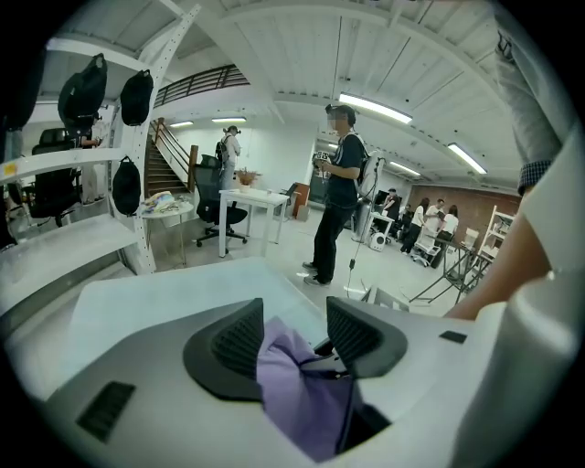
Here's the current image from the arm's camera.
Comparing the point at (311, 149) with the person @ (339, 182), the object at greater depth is the point at (311, 149).
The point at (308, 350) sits 0.7 feet from the camera.
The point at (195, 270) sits 1.2 feet from the camera.
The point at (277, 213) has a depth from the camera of 12.3 feet.
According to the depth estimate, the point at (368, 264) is 7.0 feet from the camera.
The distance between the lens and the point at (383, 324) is 0.2 feet.
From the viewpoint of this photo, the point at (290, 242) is 7.6 feet away.
